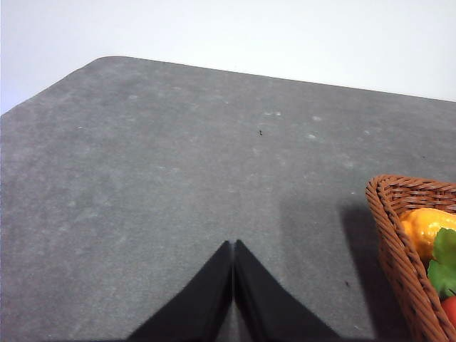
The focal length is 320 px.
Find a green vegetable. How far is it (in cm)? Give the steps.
Location: (442, 267)
Opposite edges: (441, 228), (441, 298)
Span in pixels = 298 - 228 = 70 px
Actual span: about 4.7 cm
Depth = focal length * actual span / span in pixels = 320 * 4.7 / 70 = 21.5 cm
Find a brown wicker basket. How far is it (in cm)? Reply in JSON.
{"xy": [431, 320], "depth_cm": 17.3}
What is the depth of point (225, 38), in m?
0.697
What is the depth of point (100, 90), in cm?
55.3
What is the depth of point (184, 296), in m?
0.085
